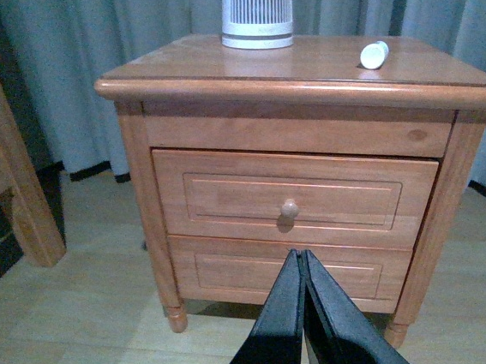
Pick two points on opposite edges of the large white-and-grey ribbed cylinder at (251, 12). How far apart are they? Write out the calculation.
Real span ≈ 12.2 cm
Opposite edges: (222, 12), (292, 12)
Apparent span = 292 − 222 = 70 px
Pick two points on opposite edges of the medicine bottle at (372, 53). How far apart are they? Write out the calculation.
Real span ≈ 3.2 cm
Opposite edges: (363, 47), (384, 61)
Apparent span = √((384 − 363)² + (61 − 47)²) = 25 px
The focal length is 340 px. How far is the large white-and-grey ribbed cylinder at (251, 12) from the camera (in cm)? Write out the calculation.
Depth = focal length × real span / apparent span = 340 × 12.2 / 70 = 59.3 cm
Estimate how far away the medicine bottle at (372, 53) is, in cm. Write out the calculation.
Depth = focal length × real span / apparent span = 340 × 3.2 / 25 = 43.5 cm
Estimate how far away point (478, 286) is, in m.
0.798
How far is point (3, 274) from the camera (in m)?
0.833
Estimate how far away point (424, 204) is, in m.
0.473
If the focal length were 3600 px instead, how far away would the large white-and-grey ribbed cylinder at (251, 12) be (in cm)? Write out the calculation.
Depth = focal length × real span / apparent span = 3600 × 12.2 / 70 = 627.4 cm
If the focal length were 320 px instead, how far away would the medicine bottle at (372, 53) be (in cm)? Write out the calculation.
Depth = focal length × real span / apparent span = 320 × 3.2 / 25 = 41.0 cm
